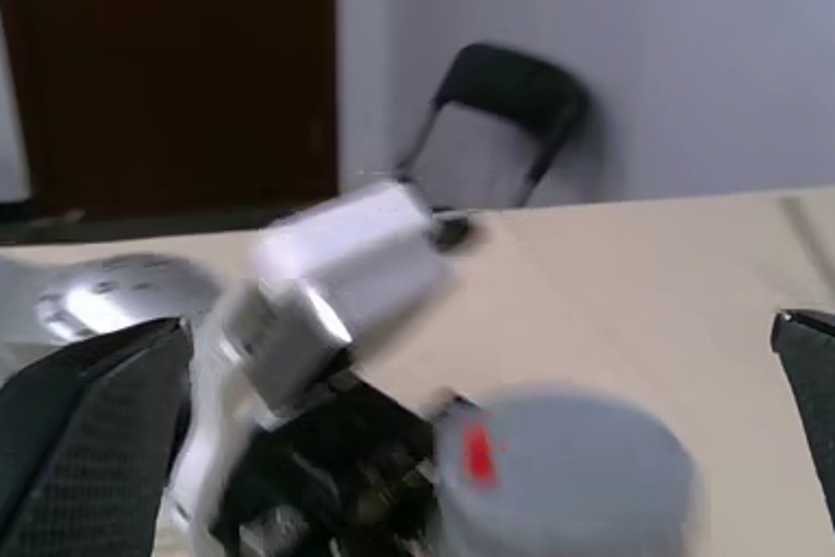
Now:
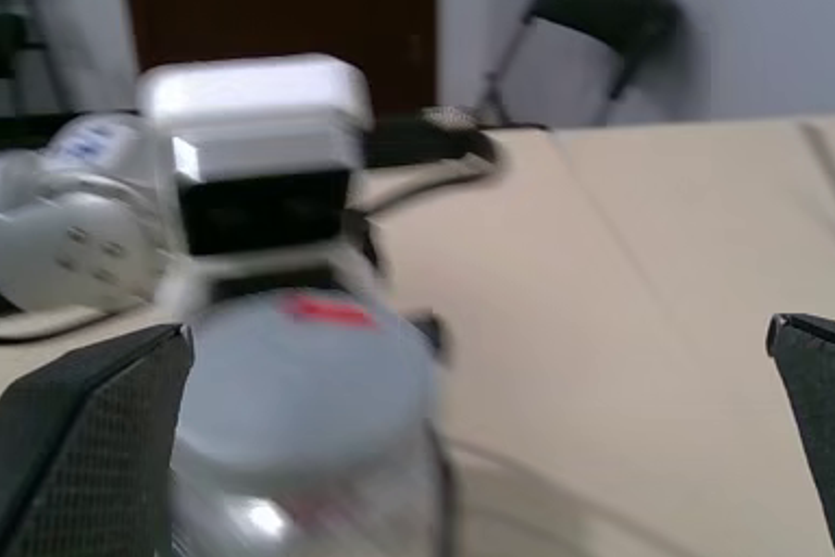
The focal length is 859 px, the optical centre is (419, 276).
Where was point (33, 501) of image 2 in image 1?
on the gripper
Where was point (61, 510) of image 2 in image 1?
on the gripper
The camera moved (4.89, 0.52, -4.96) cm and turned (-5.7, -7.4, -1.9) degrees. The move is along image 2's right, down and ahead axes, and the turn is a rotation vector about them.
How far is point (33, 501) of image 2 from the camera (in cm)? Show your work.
Match in image 1: it moves with the camera, so can't triangulate
Estimated depth ≈ 6.3 cm
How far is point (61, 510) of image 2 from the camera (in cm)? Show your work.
Match in image 1: it moves with the camera, so can't triangulate
Estimated depth ≈ 6.6 cm
